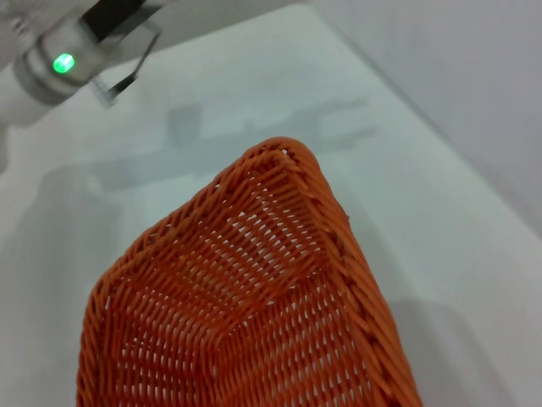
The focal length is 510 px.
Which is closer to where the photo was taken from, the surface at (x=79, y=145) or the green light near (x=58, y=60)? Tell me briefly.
Looks like the green light near (x=58, y=60).

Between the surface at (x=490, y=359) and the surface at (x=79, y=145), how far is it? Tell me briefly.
About 53.7 centimeters, straight-line.

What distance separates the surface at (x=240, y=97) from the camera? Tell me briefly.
67.0 centimeters.

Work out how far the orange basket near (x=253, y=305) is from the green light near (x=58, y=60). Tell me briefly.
27.2 centimeters

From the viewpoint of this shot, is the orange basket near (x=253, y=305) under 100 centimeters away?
Yes

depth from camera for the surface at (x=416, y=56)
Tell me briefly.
56.4 centimeters or so.

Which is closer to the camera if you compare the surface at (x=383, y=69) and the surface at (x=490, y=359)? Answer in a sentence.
It looks like the surface at (x=490, y=359) is nearer.

